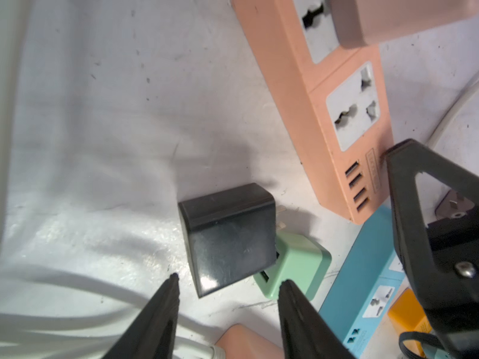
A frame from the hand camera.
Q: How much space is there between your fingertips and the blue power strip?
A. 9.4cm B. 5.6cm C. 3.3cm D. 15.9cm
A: D
